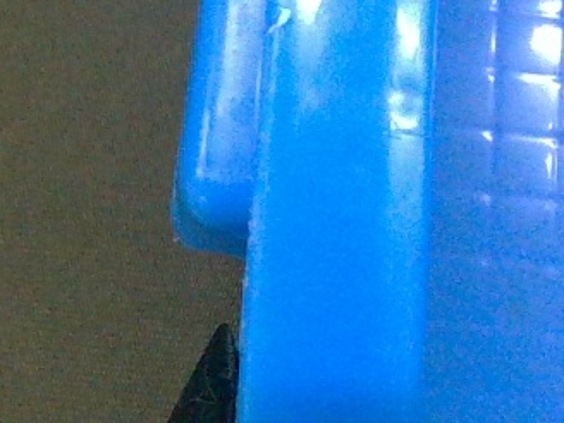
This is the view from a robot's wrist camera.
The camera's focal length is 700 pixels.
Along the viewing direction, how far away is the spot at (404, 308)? 67 millimeters or so.
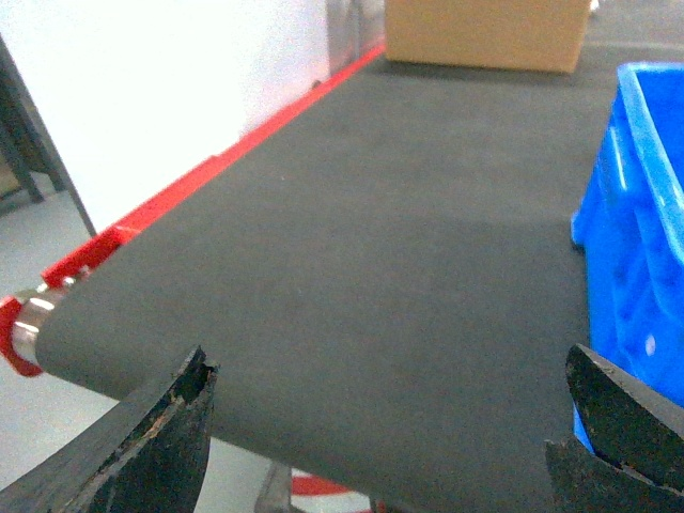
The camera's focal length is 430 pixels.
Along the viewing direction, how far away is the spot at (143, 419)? 74 millimeters or so.
